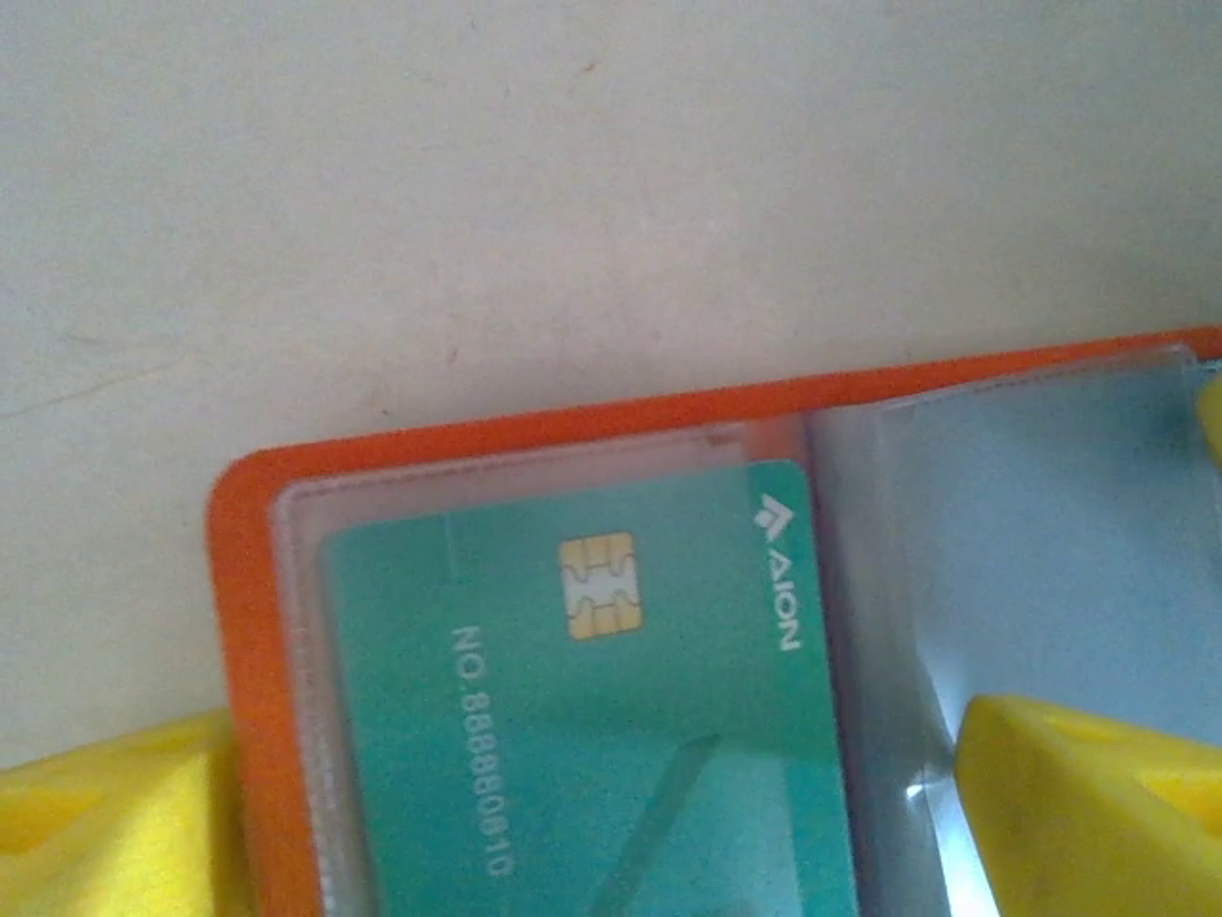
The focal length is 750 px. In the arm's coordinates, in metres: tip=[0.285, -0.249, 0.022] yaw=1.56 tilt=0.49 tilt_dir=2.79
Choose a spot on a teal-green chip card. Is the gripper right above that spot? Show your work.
Teal-green chip card: at (592, 746)
Where the gripper would land: (624, 737)
Error right in the picture ≈ -0.006 m
Error up in the picture ≈ 0.005 m
Picture right, in the arm's axes = (cos(yaw), sin(yaw)) = (cos(1.56), sin(1.56)) = (0.011, 1.000)
Picture up, in the arm's axes = (-sin(yaw), cos(yaw)) = (-1.000, 0.011)
Move = error right × picture right + error up × picture up = -0.006 × (0.011, 1.000) + 0.005 × (-1.000, 0.011) = (-0.005, -0.006) m
New position = tip + move = (0.285, -0.249) + (-0.005, -0.006) = (0.280, -0.255) m
Distance to move = √((-0.005)² + (-0.006)²) = 0.008 m
Lined up (within 0.02 m)? 0.008 < 0.02, so yes
